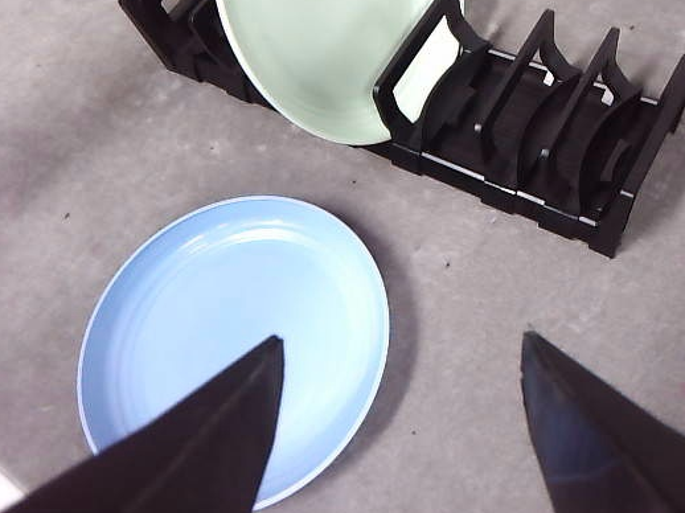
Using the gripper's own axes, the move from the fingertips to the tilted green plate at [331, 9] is forty-six millimetres to the left, fifty-three millimetres up and three hundred twenty-two millimetres forward.
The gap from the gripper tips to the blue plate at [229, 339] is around two hundred ninety-four millimetres.
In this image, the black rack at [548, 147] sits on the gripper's right.
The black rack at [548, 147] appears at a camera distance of three hundred thirty-seven millimetres.
